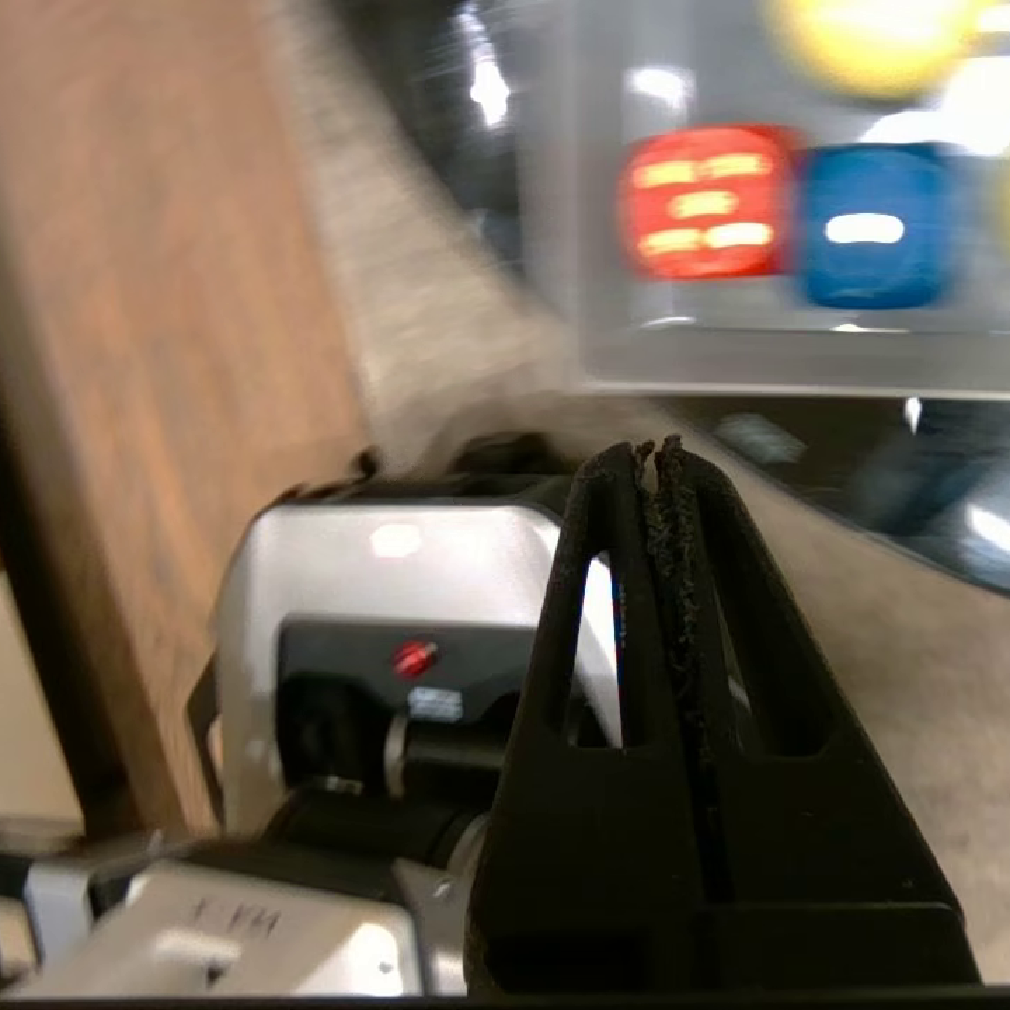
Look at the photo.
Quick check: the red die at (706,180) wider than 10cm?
No
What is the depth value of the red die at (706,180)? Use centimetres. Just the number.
29.5
